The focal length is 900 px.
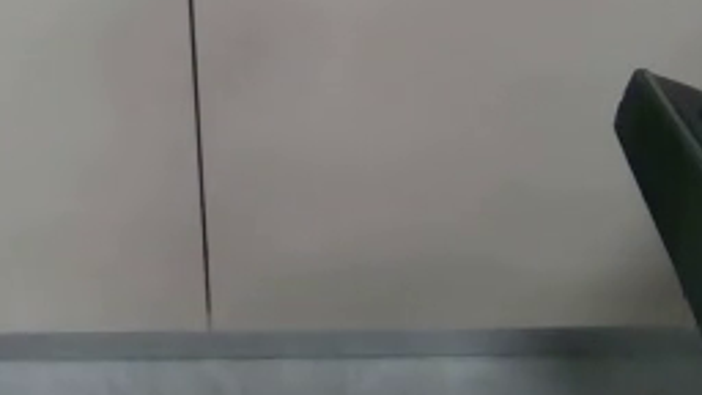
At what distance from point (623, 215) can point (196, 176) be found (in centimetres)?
33.7

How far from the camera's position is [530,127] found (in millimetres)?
662

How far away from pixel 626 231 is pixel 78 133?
43.9 centimetres

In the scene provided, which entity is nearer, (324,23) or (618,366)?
(324,23)

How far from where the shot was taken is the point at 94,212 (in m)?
0.676

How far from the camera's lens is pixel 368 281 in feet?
2.532

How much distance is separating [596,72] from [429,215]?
0.169 metres

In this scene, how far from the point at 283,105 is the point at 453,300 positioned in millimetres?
268

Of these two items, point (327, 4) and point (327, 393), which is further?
point (327, 393)

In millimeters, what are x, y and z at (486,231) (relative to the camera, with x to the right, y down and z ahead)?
(105, 26, 739)

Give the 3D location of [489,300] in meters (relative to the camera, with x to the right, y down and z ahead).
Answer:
(0.116, 0.088, 0.804)

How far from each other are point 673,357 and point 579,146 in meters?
0.383

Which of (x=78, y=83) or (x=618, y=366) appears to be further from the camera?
(x=618, y=366)

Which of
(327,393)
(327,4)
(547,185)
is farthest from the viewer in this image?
(327,393)

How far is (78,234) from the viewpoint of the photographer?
69.1 cm

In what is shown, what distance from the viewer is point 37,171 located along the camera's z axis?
0.638m

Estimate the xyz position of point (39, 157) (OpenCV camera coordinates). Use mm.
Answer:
(-227, -29, 630)

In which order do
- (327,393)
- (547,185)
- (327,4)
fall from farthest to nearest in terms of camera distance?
(327,393), (547,185), (327,4)

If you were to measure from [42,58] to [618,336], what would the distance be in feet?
2.144

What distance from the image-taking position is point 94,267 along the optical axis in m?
0.722

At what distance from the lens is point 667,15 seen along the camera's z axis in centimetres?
60.5

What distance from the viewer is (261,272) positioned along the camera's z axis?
2.458 feet

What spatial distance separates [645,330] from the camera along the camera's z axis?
0.955 meters
